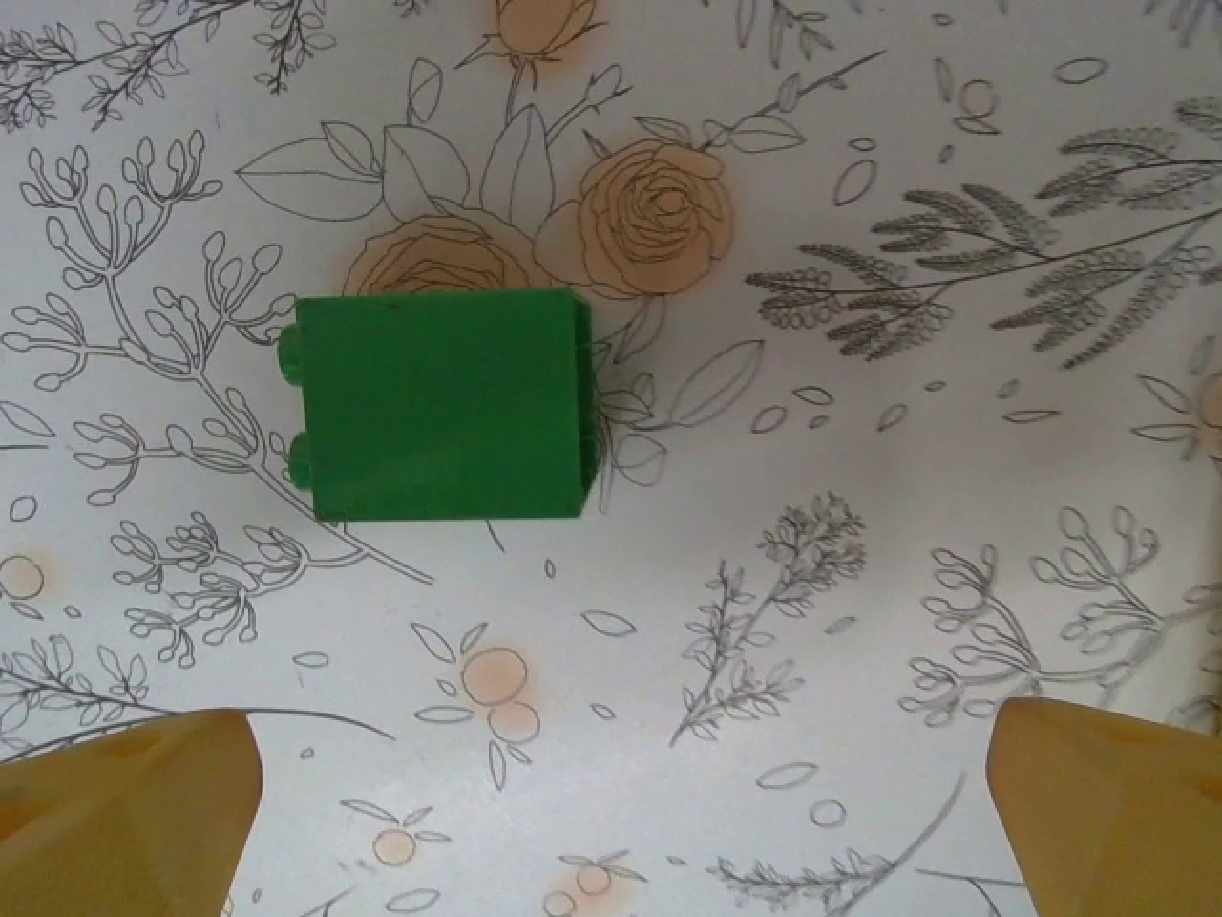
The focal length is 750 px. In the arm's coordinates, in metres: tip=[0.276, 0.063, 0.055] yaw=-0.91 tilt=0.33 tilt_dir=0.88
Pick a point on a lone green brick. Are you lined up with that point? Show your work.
Lone green brick: at (443, 405)
Going straight down, the gripper lands at: (640, 622)
Error right in the picture ≈ -0.026 m
Error up in the picture ≈ 0.042 m
Picture right, in the arm's axes = (cos(yaw), sin(yaw)) = (cos(-0.91), sin(-0.91)) = (0.614, -0.790)
Picture up, in the arm's axes = (-sin(yaw), cos(yaw)) = (0.790, 0.614)
Move = error right × picture right + error up × picture up = -0.026 × (0.614, -0.790) + 0.042 × (0.790, 0.614) = (0.017, 0.046) m
Target = tip + move = (0.276, 0.063) + (0.017, 0.046) = (0.293, 0.109) m
Distance to move = √(0.017² + 0.046²) = 0.049 m
Lined up (within 0.02 m)? 0.049 ≥ 0.02, so no
